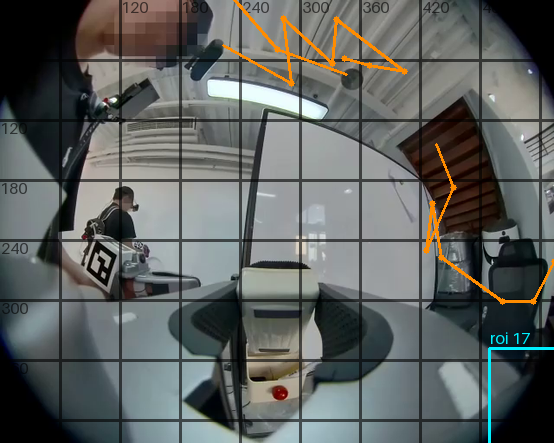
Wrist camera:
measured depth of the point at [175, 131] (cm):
137.2
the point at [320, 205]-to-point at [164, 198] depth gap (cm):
142.4
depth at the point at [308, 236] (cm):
33.9
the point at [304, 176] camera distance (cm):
38.0
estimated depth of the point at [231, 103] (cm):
110.5
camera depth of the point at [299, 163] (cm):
38.7
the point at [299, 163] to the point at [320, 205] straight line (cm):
14.7
